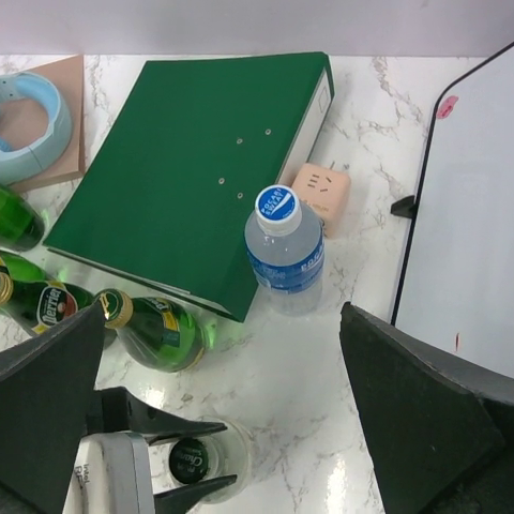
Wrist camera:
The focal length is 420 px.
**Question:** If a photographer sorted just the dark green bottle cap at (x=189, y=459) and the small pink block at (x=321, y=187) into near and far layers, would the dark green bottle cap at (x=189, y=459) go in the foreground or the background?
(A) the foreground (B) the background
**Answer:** (A) the foreground

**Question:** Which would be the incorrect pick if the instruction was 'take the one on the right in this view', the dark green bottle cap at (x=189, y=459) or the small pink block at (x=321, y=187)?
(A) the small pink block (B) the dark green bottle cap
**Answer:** (B) the dark green bottle cap

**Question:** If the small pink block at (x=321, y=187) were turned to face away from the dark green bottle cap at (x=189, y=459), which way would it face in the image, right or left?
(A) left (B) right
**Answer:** (B) right

